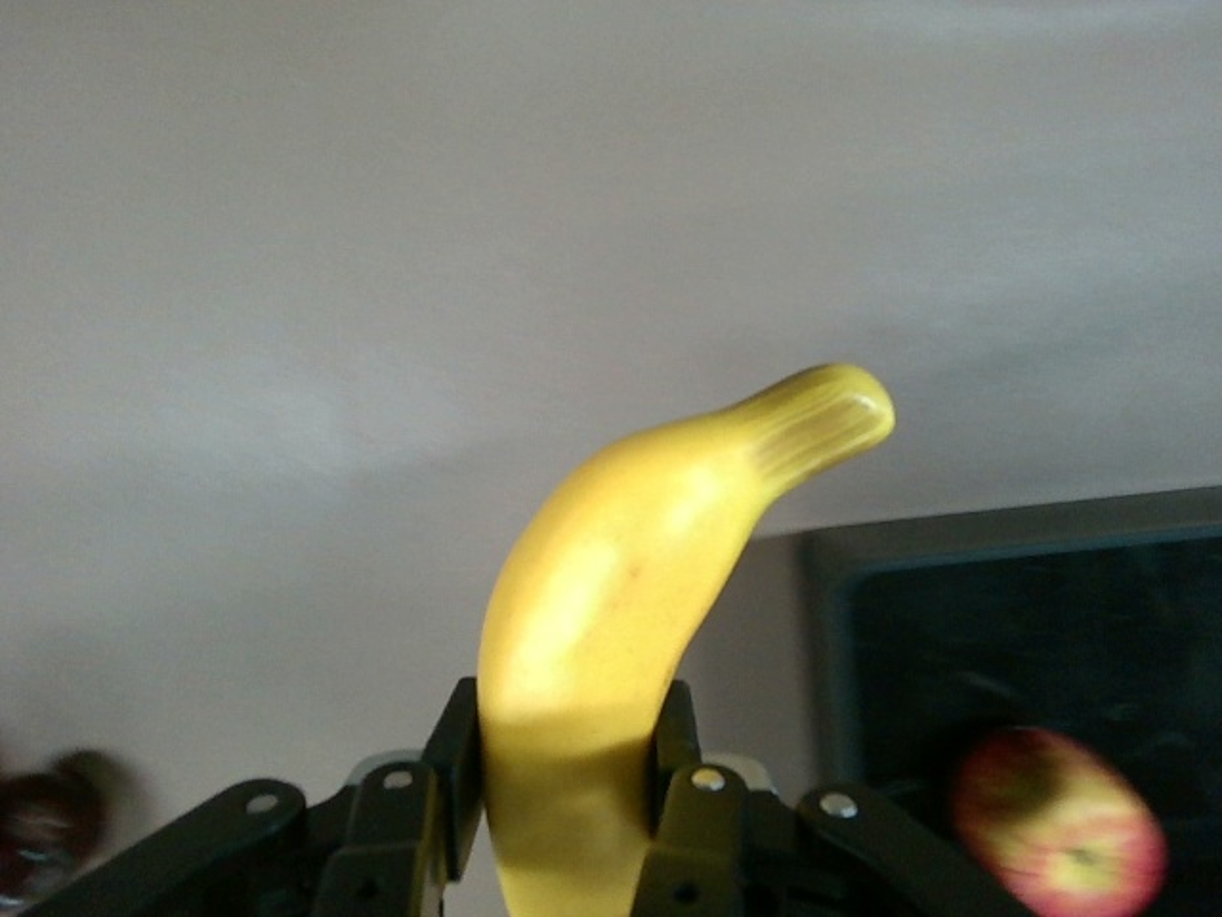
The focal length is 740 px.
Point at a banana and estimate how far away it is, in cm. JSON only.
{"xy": [604, 591], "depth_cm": 12.5}
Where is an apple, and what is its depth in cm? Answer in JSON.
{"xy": [1045, 812], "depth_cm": 29.5}
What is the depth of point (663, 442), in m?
0.132
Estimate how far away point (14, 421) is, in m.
0.357
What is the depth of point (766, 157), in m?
0.334
